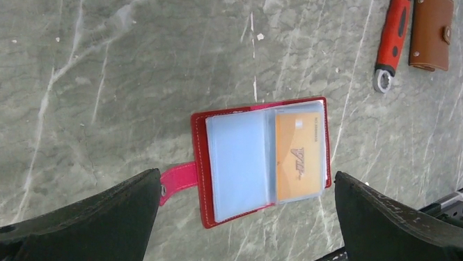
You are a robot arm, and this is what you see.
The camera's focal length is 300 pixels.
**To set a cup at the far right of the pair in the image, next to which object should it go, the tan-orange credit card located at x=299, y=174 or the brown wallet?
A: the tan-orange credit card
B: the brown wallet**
B: the brown wallet

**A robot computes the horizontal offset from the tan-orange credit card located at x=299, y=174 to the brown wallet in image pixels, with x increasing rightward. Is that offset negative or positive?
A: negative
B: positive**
B: positive

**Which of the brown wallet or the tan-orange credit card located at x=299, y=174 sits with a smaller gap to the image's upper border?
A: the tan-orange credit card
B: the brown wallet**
B: the brown wallet

